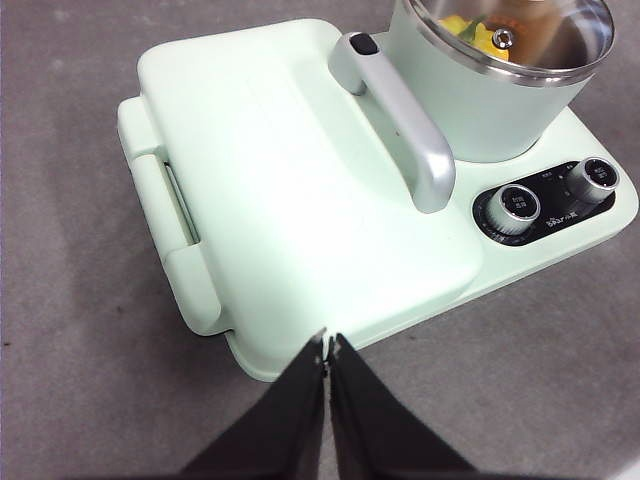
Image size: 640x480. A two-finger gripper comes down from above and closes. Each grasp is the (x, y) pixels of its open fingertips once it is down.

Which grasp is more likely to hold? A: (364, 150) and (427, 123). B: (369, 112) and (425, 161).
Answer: A

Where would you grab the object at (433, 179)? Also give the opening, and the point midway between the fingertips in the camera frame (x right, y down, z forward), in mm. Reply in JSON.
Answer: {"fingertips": [[330, 119], [444, 129]], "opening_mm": 80, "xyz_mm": [42, -80, 314]}

